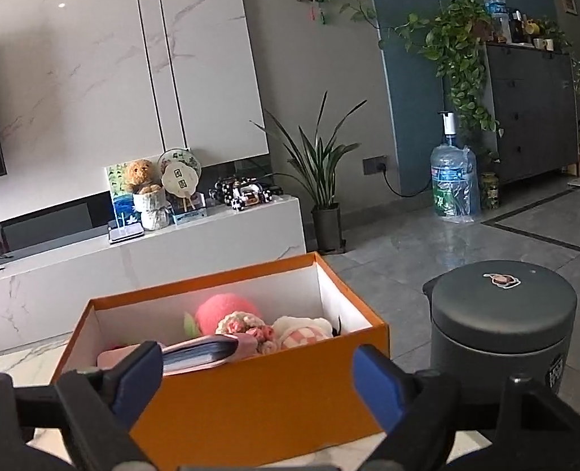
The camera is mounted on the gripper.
1. Find a dark grey lidded canister. Give the pixel, then the depth in meters.
501,322, 0.51 m
2. How much distance separates the camera from point 495,369, in meters? Tell me briefly.
Roughly 0.52 m from the viewpoint.
3. Find the depth of the box at 295,356. (in meters) Tell me briefly.
It's about 0.31 m away.
4. How much distance separates the camera from point 199,154, in meters? Tell me briefly.
1.86 m, roughly.
